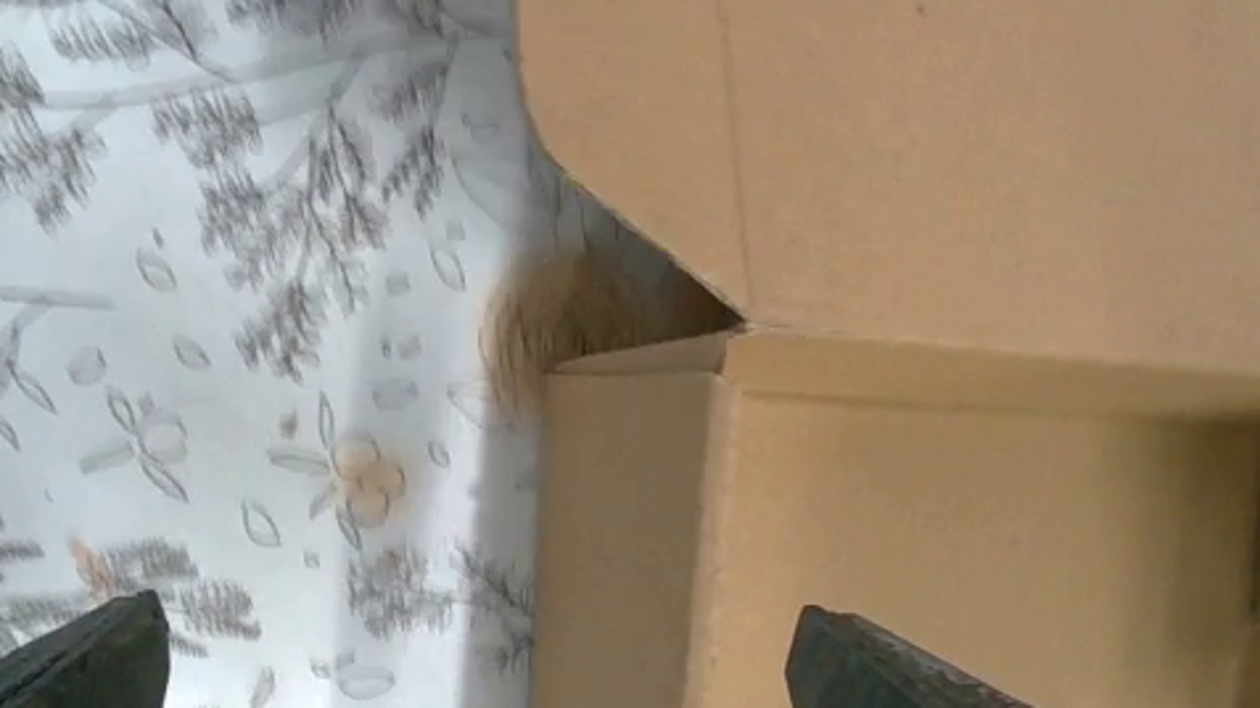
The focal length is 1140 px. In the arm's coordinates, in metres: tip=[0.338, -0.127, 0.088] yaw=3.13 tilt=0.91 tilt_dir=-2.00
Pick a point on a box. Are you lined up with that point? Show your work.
Box: pixel (1108, 133)
Where the gripper would land if it went straight down: (296, 569)
Gap right in the picture ≈ 0.158 m
Gap up in the picture ≈ 0.089 m
Picture right, in the arm's axes = (cos(yaw), sin(yaw)) = (cos(3.13), sin(3.13)) = (-1.000, 0.012)
Picture up, in the arm's axes = (-sin(yaw), cos(yaw)) = (-0.012, -1.000)
Move = gap right · picture right + gap up · picture up = 0.158 · (-1.000, 0.012) + 0.089 · (-0.012, -1.000) = (-0.159, -0.087) m
New position = tip + move = (0.338, -0.127) + (-0.159, -0.087) = (0.179, -0.214) m
Length of the move = √((-0.159)² + (-0.087)²) = 0.181 m
Lined up (within 0.02 m)? 0.181 ≥ 0.02, so no
